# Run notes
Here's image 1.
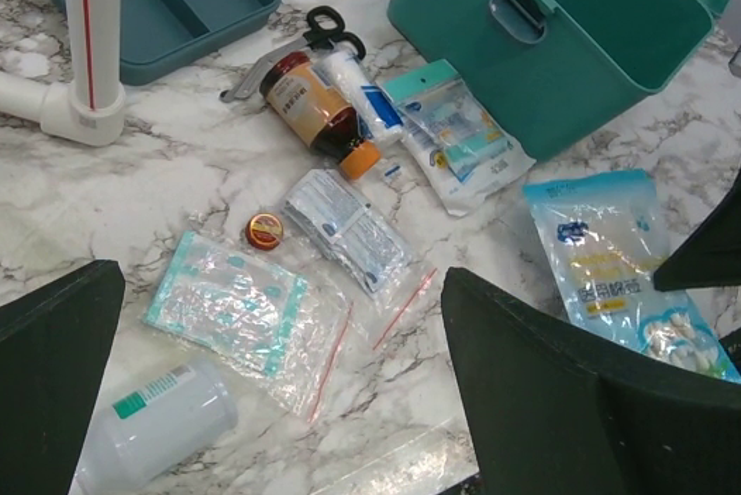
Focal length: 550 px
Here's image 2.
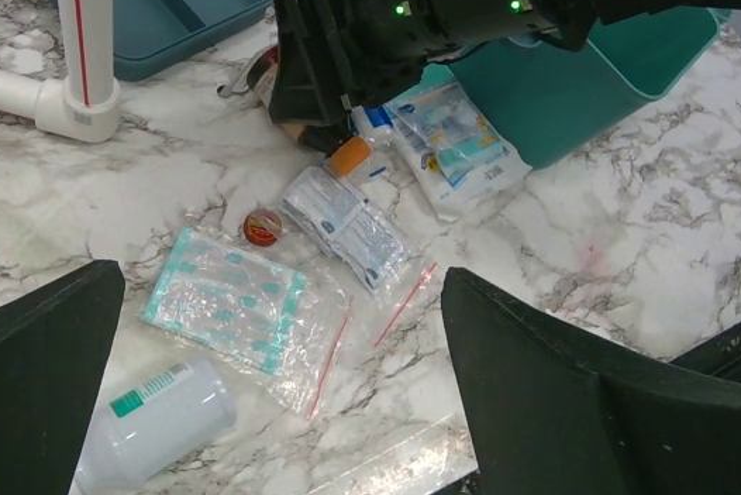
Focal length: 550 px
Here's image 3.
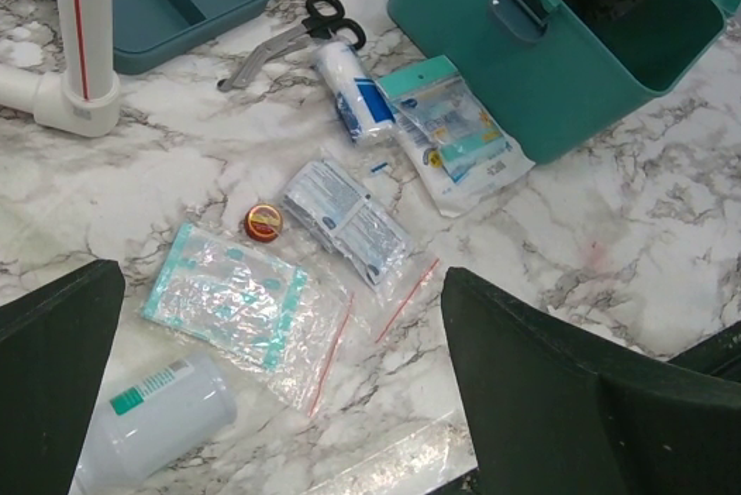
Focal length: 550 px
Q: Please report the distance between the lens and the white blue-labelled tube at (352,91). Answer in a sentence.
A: The white blue-labelled tube at (352,91) appears at a camera distance of 415 millimeters.
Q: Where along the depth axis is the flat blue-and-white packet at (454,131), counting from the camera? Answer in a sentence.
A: The flat blue-and-white packet at (454,131) is at a depth of 427 millimeters.
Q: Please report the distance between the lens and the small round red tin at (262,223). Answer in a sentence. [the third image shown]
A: Judging by eye, the small round red tin at (262,223) is 373 millimeters from the camera.
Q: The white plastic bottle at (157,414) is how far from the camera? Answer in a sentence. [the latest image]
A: The white plastic bottle at (157,414) is at a depth of 277 millimeters.
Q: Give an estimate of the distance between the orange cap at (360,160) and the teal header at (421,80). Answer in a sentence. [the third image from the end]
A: The distance separating the orange cap at (360,160) and the teal header at (421,80) is roughly 112 millimeters.
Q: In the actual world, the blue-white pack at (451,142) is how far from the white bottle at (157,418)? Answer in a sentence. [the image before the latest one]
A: The direct distance between the blue-white pack at (451,142) and the white bottle at (157,418) works out to 289 millimeters.
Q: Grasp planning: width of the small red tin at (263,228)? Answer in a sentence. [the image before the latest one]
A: Measured across, the small red tin at (263,228) comes to 27 millimeters.
